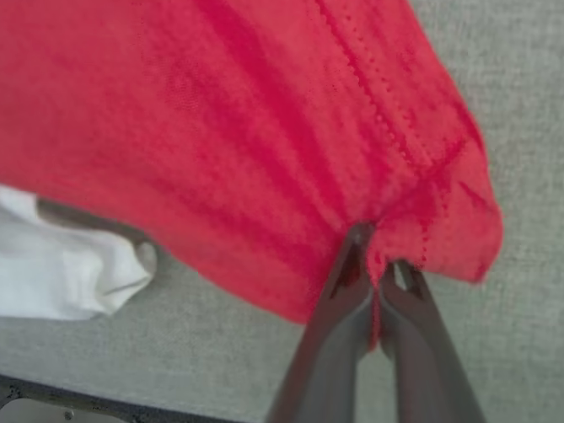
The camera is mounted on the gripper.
**Question:** At what distance from the camera does point <518, 99> appear?
1) 195 mm 2) 89 mm 3) 132 mm
**Answer:** 2

**Question:** How much distance separates the camera from point <501, 352>?
1) 104 mm 2) 211 mm
**Answer:** 1

**Question:** Point <555, 1> or point <27, 341>: which one is farther away from the camera?
1) point <27, 341> 2) point <555, 1>
**Answer:** 1

**Question:** Measure how far point <518, 99> and point <555, 1> are from each other. Roughly is fine.
**Answer:** 23 mm

**Question:** Can you tell how far point <563, 18> is from the camera?
1) 83 mm 2) 39 mm
**Answer:** 1

